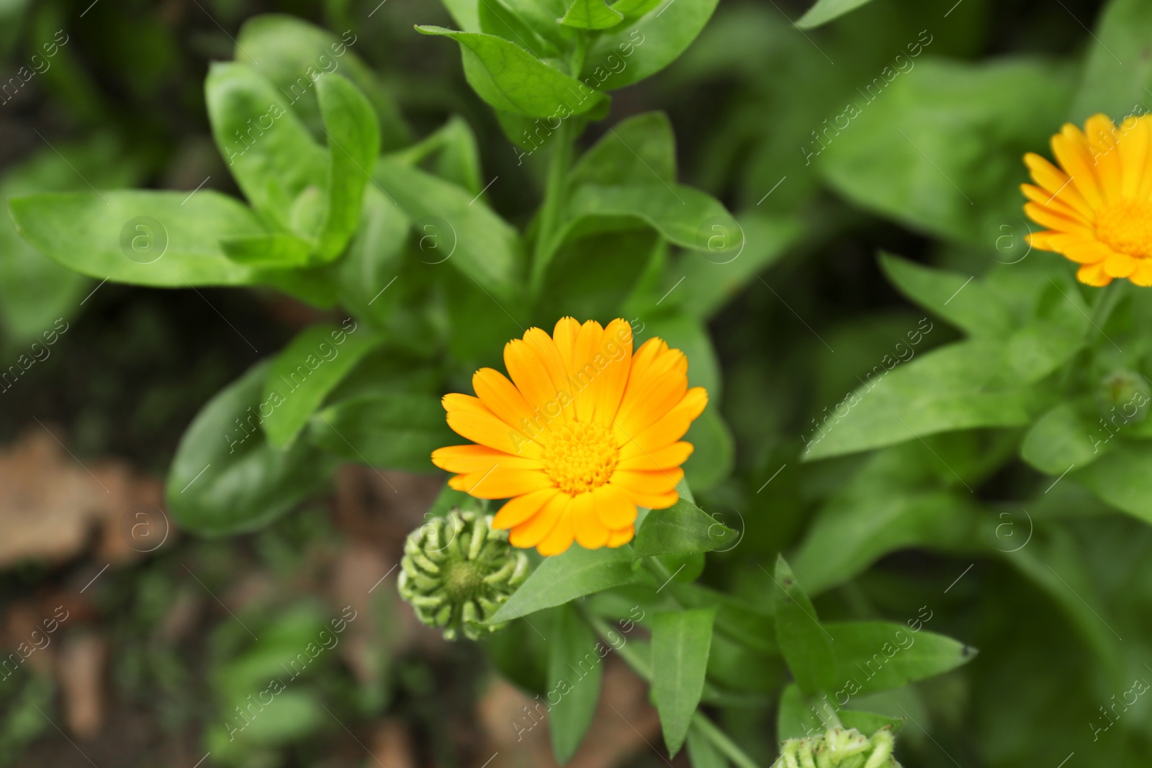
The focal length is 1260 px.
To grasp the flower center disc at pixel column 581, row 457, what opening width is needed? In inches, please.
I'd put it at 0.5 inches.
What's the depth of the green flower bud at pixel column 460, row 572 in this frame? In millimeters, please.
228 millimeters from the camera.
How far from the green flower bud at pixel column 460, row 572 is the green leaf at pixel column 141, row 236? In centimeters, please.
My estimate is 10.2 centimeters.
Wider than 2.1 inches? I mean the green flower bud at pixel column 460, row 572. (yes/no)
No
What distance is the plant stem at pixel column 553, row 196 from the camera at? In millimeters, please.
The depth is 257 millimeters.
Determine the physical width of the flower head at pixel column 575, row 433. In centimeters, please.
It's about 4.6 centimeters across.
